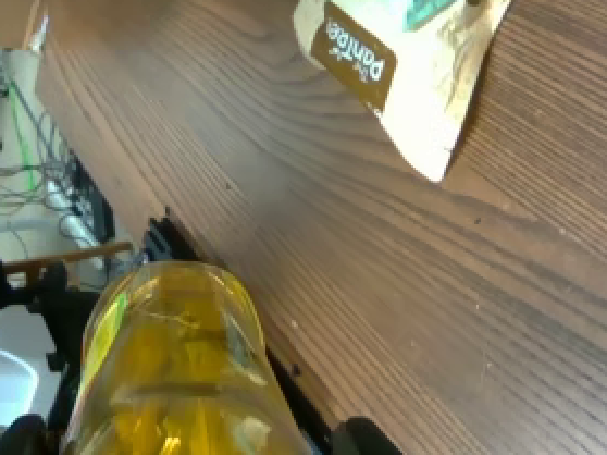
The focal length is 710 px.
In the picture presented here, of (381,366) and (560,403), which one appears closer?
(560,403)

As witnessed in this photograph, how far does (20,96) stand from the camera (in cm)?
327.6

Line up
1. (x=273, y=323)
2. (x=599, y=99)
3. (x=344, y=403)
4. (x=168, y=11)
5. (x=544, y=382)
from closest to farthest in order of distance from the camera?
(x=599, y=99) < (x=544, y=382) < (x=344, y=403) < (x=273, y=323) < (x=168, y=11)

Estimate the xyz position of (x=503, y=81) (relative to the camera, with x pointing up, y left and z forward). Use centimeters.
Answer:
(7.5, -10.1, 37.5)

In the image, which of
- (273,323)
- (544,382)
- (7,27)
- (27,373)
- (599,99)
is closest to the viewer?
(599,99)

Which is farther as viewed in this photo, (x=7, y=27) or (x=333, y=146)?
(x=7, y=27)

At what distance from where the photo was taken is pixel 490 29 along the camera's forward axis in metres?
0.375

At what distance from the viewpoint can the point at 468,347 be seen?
15.63 inches

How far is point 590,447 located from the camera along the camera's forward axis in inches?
13.70

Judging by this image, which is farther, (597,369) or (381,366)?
(381,366)

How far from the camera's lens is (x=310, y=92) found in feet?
1.602

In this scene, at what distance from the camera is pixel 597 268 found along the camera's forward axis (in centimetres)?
34.3

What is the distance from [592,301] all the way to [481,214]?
71mm

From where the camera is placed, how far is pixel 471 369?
15.60 inches

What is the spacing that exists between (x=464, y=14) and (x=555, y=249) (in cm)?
12.4

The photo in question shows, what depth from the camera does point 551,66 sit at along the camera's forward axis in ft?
1.165

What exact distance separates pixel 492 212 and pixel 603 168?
62 mm

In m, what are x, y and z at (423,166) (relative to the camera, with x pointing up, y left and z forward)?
(0.035, -0.066, 0.409)

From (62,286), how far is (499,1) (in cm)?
33.4

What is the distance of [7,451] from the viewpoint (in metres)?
0.078

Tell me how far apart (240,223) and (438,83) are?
0.229m

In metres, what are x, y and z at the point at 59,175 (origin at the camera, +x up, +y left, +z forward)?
(0.240, 1.125, 3.137)
